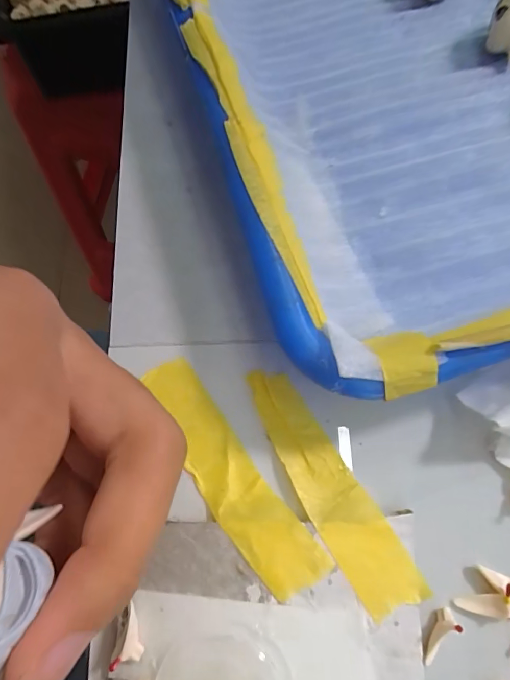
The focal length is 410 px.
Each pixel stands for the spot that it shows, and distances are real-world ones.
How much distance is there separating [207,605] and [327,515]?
0.146 feet

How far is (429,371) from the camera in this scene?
0.112 metres

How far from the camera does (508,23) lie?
0.172 m

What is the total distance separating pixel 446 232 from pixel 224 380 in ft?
0.327

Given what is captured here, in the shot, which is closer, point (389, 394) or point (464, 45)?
point (389, 394)

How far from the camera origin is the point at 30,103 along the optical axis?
563mm

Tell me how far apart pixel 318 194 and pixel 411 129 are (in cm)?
4.9

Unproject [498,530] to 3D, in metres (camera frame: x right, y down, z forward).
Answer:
(0.078, 0.062, 0.124)

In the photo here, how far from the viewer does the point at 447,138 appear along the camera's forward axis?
17.4cm

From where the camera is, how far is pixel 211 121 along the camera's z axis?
0.493 feet

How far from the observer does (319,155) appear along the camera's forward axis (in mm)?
172

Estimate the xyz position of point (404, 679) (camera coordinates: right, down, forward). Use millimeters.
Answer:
(43, 98, 107)

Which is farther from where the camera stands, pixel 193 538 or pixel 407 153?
pixel 407 153

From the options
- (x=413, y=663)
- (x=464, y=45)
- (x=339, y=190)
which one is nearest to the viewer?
(x=413, y=663)

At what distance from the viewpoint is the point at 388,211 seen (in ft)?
0.531

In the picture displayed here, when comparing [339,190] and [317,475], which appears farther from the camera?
[339,190]

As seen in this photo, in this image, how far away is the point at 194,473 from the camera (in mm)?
130

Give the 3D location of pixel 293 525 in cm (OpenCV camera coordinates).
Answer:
(1.2, 5.8, 12.0)

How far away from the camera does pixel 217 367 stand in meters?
0.144

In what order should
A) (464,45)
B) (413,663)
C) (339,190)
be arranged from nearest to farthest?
(413,663)
(339,190)
(464,45)

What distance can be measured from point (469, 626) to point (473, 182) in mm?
155

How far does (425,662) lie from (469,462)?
61mm

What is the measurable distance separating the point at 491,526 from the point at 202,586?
0.304ft
